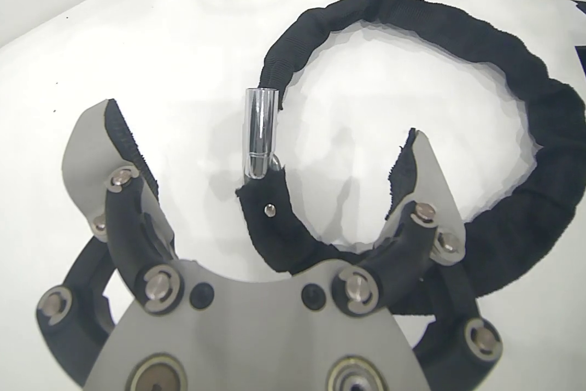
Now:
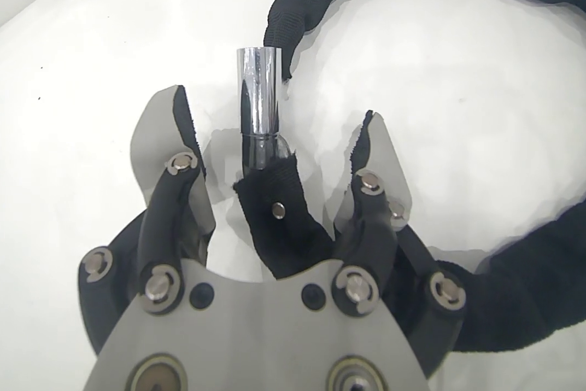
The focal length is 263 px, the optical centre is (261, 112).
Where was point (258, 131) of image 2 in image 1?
[259, 151]
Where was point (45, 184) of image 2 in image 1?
[59, 189]
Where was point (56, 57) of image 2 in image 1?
[70, 74]
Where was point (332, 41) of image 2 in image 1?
[313, 80]
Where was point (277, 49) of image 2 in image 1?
[275, 90]
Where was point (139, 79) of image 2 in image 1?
[152, 100]
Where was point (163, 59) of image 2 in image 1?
[174, 84]
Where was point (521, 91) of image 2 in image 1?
[448, 126]
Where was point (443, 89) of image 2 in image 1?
[393, 122]
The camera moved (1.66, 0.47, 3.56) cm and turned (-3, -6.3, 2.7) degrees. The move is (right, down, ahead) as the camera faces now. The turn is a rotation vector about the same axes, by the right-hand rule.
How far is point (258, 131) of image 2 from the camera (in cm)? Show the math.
In image 1: (259, 151)
Lens distortion: small
Without the rotation = (259, 151) rotated by (3, 6.3, -2.7) degrees = (289, 137)
Parallax in x = 289 − 258 = 31 px
Pixels from centre = 289 − 261 = 28 px
Depth = (focal length × move right − pixels from centre × move ahead) ÷ parallax = (263 × 1.66 − 28 × 3.56) ÷ 31 = (436.58 − 99.68) ÷ 31 = 336.9 ÷ 31 = 10.9 cm
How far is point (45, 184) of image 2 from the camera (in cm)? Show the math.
In image 1: (59, 189)
Lens distortion: too large to triangulate
Depth by eye ≈ 15.5 cm
